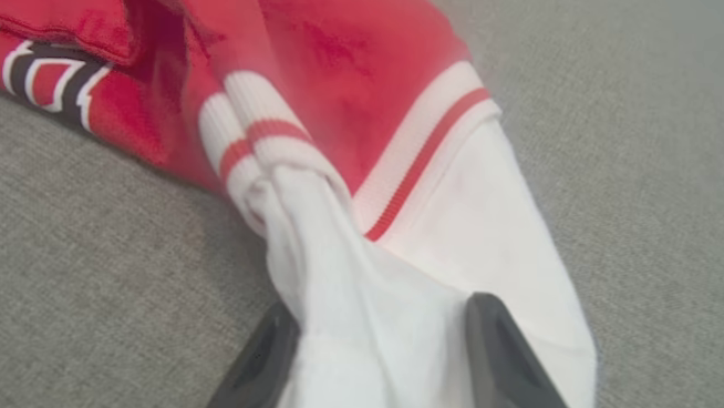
The spot at pixel (59, 306) sits 12.0 centimetres from the camera.
The spot at pixel (52, 193) appears at a camera distance of 13.6 centimetres.
The estimated depth of the spot at pixel (102, 397) from the camera is 11.1 centimetres.
Relative to the camera, the spot at pixel (417, 142) sits at a depth of 13.5 centimetres.
Along the camera's viewing axis, the spot at pixel (649, 333) is 14.1 centimetres out.
The photo places the spot at pixel (592, 27) at a depth of 23.7 centimetres.
The distance from the camera to the spot at pixel (324, 89) is 14.8 centimetres.
